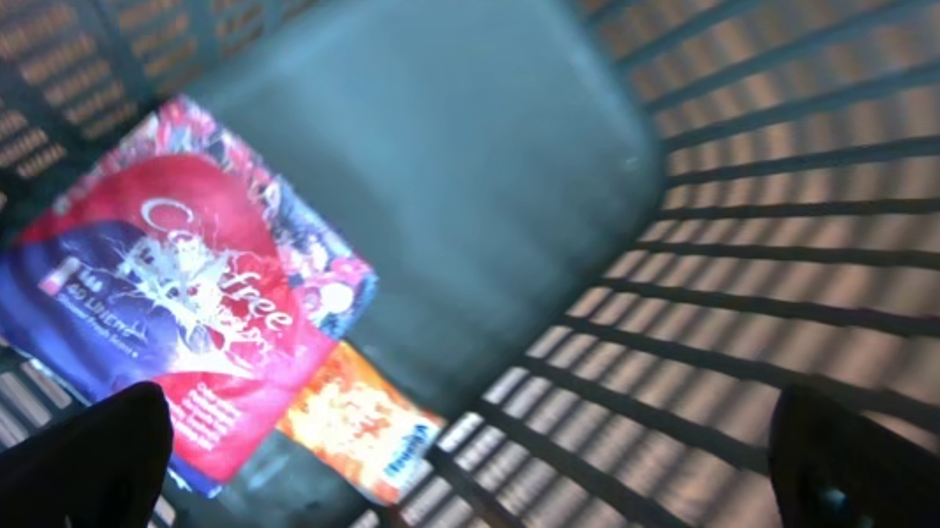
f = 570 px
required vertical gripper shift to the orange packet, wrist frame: 5.8 inches down.
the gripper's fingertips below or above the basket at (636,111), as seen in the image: Below.
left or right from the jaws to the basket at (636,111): Right.
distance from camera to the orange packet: 11.2 inches.
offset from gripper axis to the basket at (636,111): 4.7 inches right, then 1.5 inches down.
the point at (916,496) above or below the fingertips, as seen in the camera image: Below.
